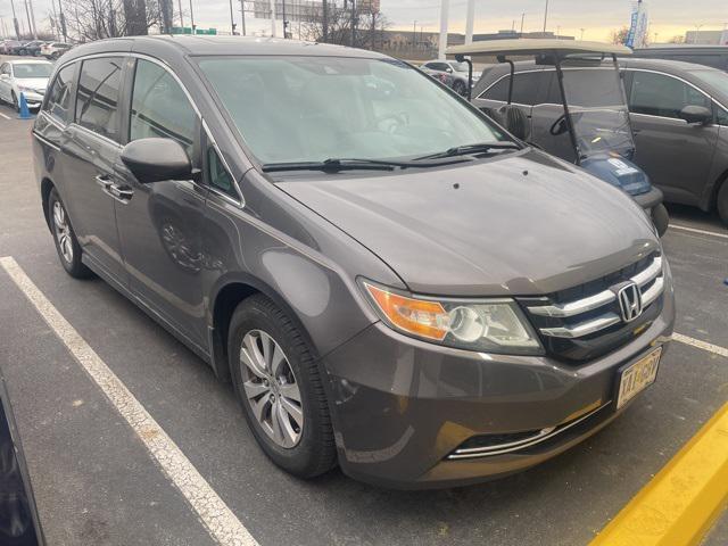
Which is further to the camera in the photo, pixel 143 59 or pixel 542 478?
pixel 143 59

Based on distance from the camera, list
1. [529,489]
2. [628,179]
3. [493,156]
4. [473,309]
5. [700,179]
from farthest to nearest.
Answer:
1. [700,179]
2. [628,179]
3. [493,156]
4. [529,489]
5. [473,309]

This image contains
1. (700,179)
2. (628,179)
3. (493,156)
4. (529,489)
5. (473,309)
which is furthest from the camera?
(700,179)

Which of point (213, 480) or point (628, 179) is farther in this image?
point (628, 179)

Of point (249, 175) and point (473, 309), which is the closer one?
point (473, 309)

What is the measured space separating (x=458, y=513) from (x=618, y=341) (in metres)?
0.88

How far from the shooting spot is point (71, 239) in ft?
14.7

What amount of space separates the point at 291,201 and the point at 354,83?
1206 millimetres

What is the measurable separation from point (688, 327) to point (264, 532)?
3.05m

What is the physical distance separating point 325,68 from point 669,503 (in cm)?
254

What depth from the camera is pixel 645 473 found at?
252 centimetres

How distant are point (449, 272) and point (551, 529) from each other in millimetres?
1052

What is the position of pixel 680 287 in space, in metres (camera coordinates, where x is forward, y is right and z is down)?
(4.61, 2.41, 0.11)

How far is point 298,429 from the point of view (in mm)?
2373

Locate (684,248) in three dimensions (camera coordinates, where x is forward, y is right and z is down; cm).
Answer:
(561, 296, -23)

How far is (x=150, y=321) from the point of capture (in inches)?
156

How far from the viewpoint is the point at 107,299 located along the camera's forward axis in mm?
4320

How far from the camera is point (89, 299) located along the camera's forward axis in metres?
4.32

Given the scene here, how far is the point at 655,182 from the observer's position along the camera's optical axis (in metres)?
6.70

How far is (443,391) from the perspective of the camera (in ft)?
6.23

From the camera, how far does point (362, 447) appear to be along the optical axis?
6.79 ft

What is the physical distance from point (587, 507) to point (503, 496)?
1.04 ft

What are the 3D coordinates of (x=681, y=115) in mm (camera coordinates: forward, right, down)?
(6395, 3355, -1662)
